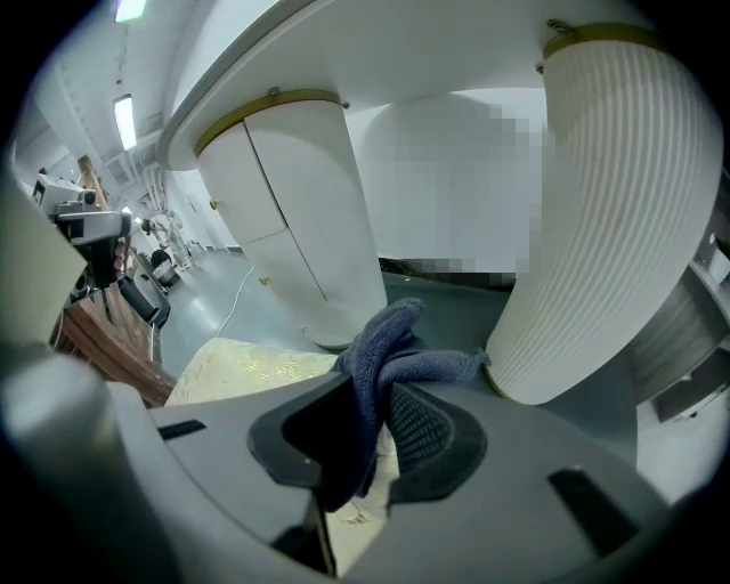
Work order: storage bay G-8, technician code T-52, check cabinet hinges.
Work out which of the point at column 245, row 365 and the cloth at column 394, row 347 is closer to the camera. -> It's the cloth.
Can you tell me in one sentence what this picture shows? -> A gripper holds a dark fuzzy cloth near a white piece of furniture with rounded, gold-trimmed supports in a brightly lit indoor space.
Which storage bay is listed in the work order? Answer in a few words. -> Storage bay G-8
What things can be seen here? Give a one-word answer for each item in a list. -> Gripper, cloth, furniture, floor, lights, cable
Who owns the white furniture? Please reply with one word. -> Unknown
